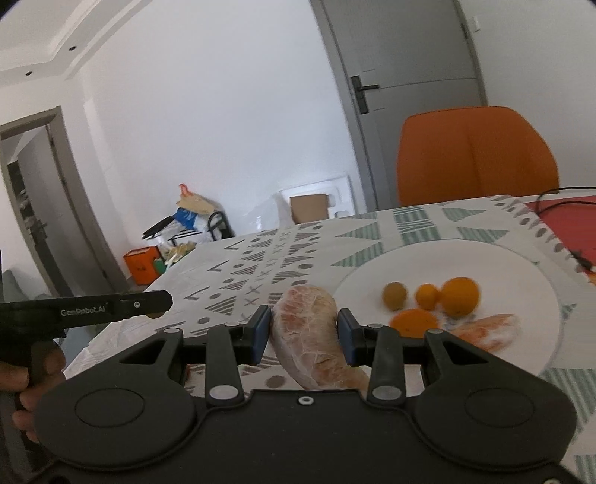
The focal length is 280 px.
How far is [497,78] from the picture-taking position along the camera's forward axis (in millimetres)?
1007

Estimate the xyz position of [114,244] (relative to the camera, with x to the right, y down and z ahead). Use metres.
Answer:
(-1.902, -0.018, 2.293)

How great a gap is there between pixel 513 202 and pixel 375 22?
147.5cm

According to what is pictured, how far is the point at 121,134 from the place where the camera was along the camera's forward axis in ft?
6.145

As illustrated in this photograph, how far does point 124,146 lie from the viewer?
75.81 inches

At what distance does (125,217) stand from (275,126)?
1.736m

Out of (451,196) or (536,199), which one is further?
(451,196)

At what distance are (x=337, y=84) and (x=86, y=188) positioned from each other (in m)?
2.358

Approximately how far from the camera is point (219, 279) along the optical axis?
17.26 inches

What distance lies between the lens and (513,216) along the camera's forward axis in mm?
337

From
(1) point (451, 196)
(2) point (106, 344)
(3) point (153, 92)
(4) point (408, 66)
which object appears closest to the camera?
(2) point (106, 344)

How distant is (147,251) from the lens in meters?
2.166

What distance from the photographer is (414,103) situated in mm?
1374

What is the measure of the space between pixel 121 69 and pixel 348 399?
2667 mm

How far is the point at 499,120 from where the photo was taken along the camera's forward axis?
1.892 feet

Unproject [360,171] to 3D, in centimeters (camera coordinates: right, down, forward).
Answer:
(33.2, -46.0, 164.4)

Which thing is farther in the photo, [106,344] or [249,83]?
[249,83]

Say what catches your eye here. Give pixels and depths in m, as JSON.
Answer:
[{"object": "peeled pomelo segment", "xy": [311, 335], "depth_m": 0.115}, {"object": "green-brown fruit", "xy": [395, 296], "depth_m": 0.254}, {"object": "white plate", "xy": [522, 268], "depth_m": 0.204}]
